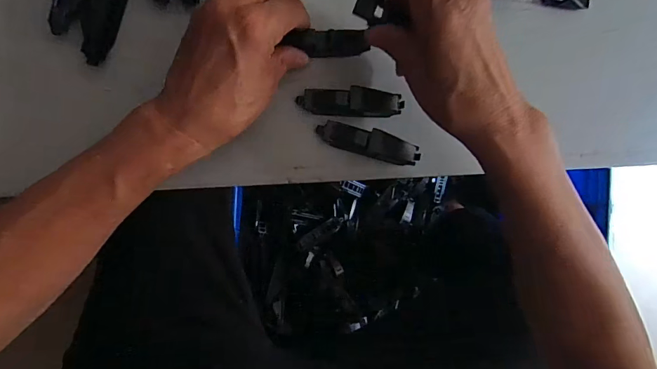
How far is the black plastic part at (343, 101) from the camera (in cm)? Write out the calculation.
Edge pixels: (295, 101), (404, 101)
True span: about 8.4 cm
Span in the image = 404 - 295 = 109 px
Focal length: about 400 px
Distance from the camera = focal length * true span / span in the image = 400 * 8.4 / 109 = 30.8 cm
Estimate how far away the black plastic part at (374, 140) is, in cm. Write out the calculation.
Edge pixels: (316, 127), (420, 156)
True span: about 8.5 cm
Span in the image = sqrt((420 - 316)^2 + (156 - 127)^2) = 108 px
Distance from the camera = focal length * true span / span in the image = 400 * 8.5 / 108 = 31.5 cm
